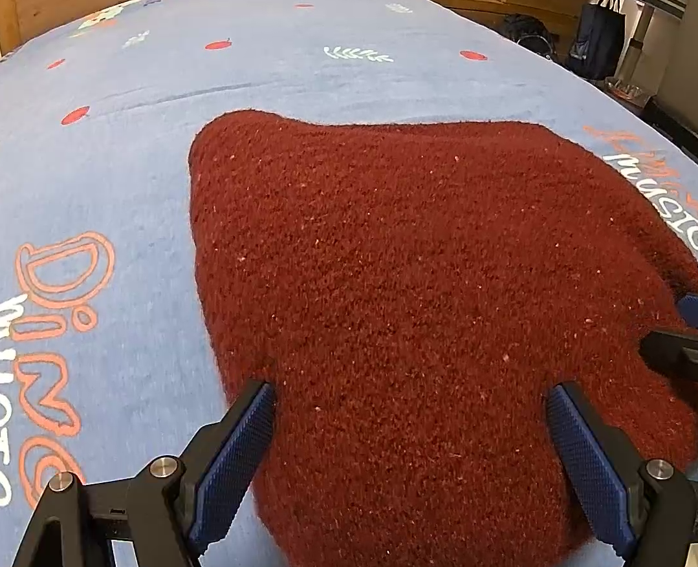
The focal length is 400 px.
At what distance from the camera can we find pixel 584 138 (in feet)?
1.027

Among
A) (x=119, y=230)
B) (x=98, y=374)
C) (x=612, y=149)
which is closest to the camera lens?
(x=98, y=374)

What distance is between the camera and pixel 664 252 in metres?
0.155

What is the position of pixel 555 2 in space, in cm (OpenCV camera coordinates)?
(83.7, -122.4, 122.9)

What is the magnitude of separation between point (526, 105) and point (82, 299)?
41.3 cm

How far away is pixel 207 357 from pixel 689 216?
14.41 inches

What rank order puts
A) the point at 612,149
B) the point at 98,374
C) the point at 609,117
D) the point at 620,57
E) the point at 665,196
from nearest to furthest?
1. the point at 98,374
2. the point at 665,196
3. the point at 612,149
4. the point at 609,117
5. the point at 620,57

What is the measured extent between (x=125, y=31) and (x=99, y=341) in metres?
0.763

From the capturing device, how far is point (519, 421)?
0.108m

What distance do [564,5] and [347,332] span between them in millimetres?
1902

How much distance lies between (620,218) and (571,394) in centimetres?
12.1

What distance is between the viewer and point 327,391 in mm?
116

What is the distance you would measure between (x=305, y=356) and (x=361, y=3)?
2.614 feet

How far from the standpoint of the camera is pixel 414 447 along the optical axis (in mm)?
105

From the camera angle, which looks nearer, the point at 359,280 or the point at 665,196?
the point at 359,280

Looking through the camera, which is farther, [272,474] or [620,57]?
[620,57]

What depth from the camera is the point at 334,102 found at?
0.326 meters

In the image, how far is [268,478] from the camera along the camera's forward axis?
10.6 centimetres

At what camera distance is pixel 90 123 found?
0.316 meters

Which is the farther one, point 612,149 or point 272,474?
point 612,149

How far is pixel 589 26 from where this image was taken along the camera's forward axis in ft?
3.648

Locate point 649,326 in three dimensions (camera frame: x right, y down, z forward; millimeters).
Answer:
(125, 19, 132)

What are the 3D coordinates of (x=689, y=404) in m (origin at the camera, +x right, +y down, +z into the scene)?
(0.135, 0.051, 0.112)
